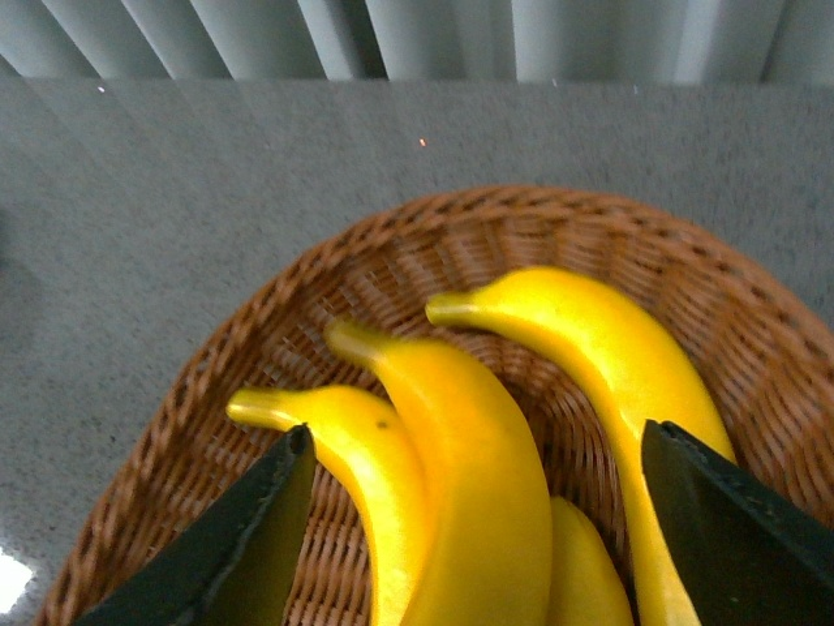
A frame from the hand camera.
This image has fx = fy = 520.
Which side of the frame should the arm head for if it wants to avoid the basket @ 760,351: right or left? Answer in JSON.
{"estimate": "left"}
To find the banana @ 635,374 in a copy of this photo flipped top-to-bottom, should you look on the right or left? Answer in JSON.
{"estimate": "right"}
If the image gets a direction arrow showing which way the gripper must move to reach the banana @ 635,374, does it point left or right? Answer in JSON.
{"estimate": "right"}
Would the basket @ 760,351 be cut away before the middle if you cropped the photo bit by bit from its right side? Answer in JSON.
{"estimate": "yes"}
